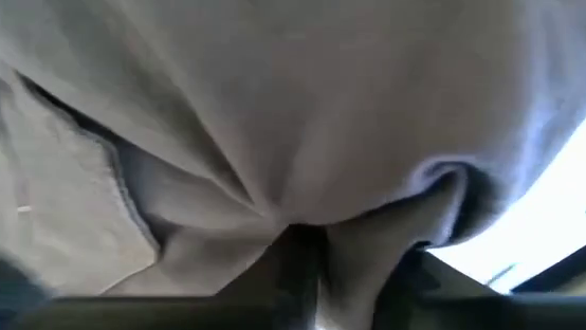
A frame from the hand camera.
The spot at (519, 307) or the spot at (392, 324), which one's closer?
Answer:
The spot at (519, 307).
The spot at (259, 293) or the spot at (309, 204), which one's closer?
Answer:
The spot at (259, 293).
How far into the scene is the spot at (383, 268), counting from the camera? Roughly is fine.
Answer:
76 mm.
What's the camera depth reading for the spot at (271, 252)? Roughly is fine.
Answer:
72 mm.
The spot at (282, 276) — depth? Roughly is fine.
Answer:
62 mm.
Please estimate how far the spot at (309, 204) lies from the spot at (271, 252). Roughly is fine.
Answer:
22 mm.
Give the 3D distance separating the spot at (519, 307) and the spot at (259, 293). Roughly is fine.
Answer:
37 mm.
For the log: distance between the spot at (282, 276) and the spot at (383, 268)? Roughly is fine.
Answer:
27 mm.
